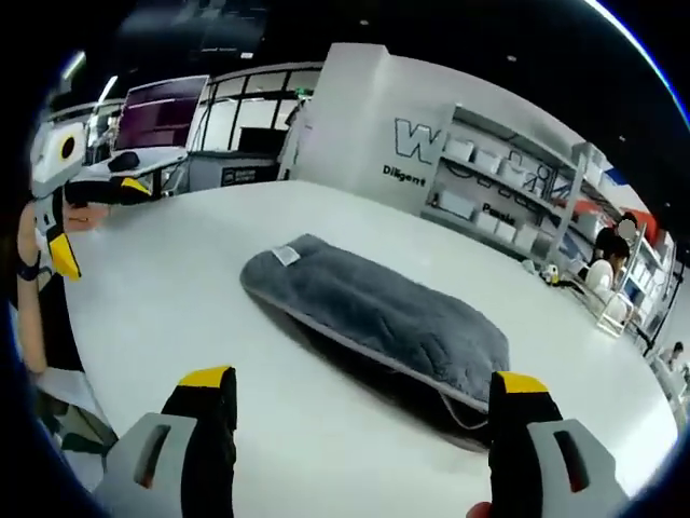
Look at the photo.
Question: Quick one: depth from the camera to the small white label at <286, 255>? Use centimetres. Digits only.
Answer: 31.4

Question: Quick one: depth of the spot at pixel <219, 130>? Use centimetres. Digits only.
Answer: 338.5

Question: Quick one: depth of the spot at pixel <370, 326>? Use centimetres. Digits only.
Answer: 20.9

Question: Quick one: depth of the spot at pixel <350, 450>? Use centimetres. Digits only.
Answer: 13.4

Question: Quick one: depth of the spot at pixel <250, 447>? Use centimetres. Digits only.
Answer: 11.2

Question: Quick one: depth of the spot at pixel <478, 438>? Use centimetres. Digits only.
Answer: 15.3

